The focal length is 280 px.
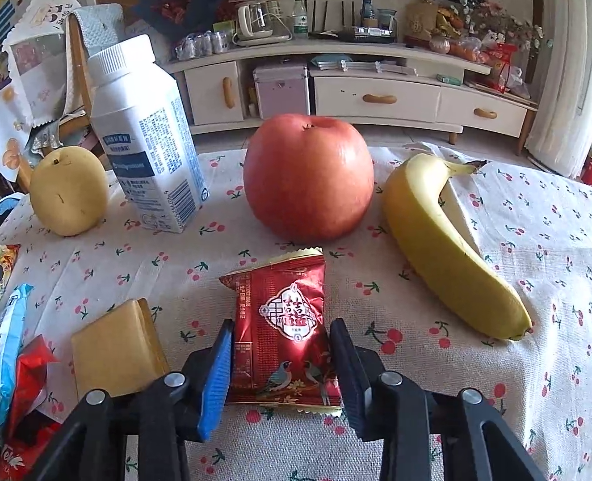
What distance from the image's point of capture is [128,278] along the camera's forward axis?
0.16m

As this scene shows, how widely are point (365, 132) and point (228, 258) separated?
117.2 cm

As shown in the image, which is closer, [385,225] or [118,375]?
[118,375]

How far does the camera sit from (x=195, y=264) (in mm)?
161

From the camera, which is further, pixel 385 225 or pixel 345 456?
pixel 385 225

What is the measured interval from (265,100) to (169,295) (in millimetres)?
1083

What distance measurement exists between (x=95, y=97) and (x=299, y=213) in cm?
14.3

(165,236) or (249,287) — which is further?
(165,236)

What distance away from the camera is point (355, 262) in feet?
0.50

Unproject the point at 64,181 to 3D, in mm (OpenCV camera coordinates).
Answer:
(-186, -52, 161)

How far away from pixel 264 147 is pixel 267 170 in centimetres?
1.3

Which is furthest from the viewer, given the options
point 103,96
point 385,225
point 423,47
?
point 423,47

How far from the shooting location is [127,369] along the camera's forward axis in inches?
4.19

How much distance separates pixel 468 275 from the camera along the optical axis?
4.43 inches

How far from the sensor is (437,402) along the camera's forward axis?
63mm

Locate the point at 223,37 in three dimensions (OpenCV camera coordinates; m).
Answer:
(-0.291, -0.857, 0.896)

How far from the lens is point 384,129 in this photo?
1178 mm

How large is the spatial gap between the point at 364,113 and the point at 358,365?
119.0cm

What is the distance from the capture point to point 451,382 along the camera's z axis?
0.10 meters

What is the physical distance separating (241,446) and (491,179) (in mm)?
268

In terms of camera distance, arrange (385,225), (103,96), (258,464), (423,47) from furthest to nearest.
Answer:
(423,47)
(385,225)
(103,96)
(258,464)

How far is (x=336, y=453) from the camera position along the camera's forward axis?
8.7 cm

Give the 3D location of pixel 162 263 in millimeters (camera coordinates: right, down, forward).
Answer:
(-87, 14, 165)
